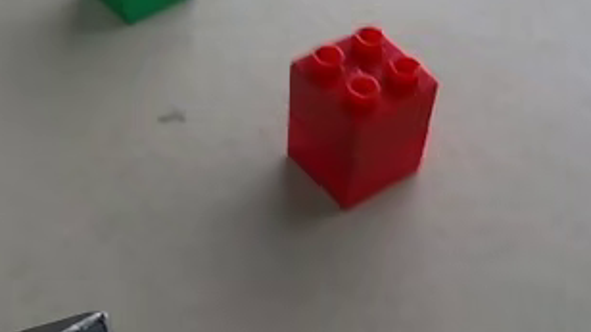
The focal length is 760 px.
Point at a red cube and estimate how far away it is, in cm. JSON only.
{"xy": [361, 94], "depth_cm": 20.4}
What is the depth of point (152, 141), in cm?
23.3
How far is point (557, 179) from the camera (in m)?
0.229
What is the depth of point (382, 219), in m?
0.219
